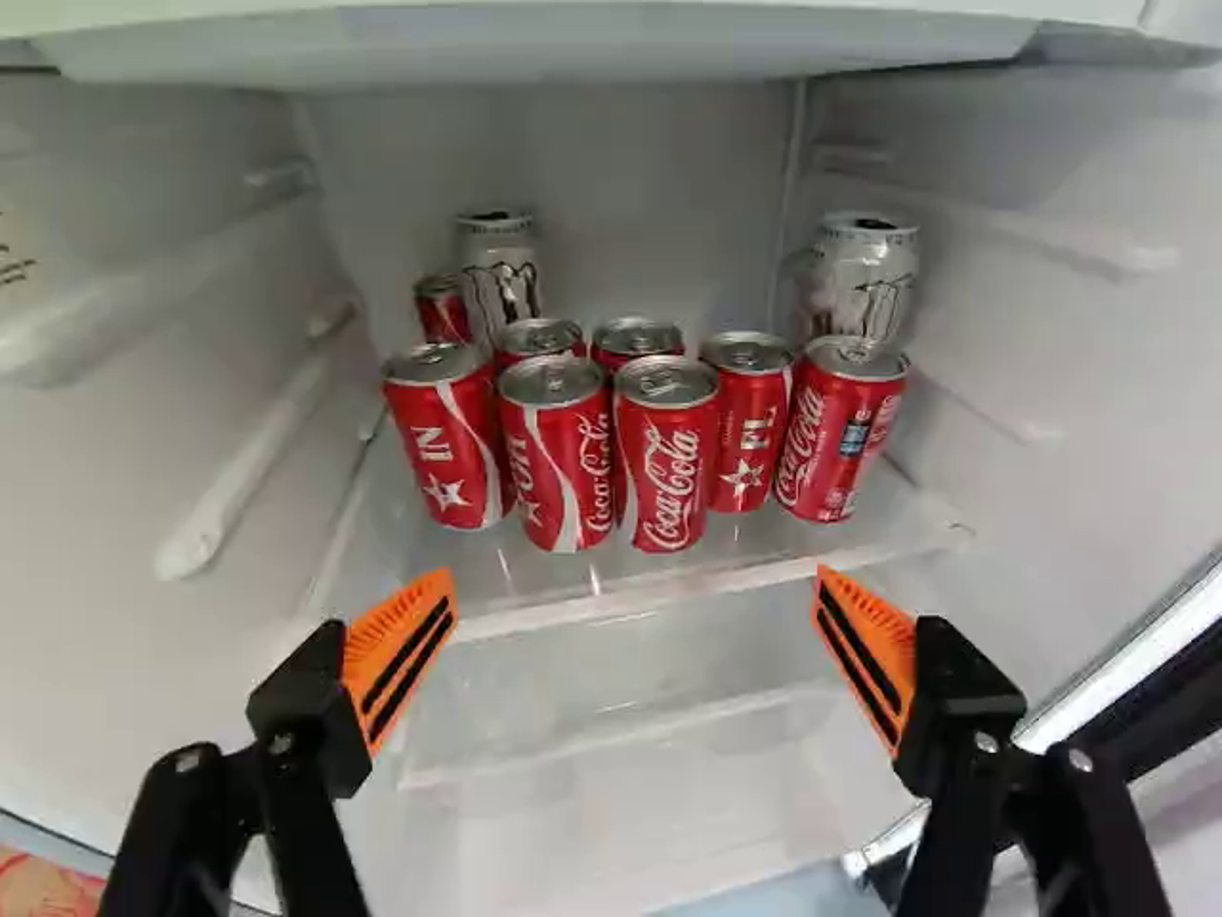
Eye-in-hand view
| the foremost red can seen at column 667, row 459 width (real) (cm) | 4.8 |
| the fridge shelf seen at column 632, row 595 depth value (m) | 0.253 |
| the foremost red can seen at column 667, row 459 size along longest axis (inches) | 4.4 |
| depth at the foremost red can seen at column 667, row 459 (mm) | 225 |
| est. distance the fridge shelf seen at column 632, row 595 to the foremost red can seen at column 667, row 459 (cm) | 8.1 |
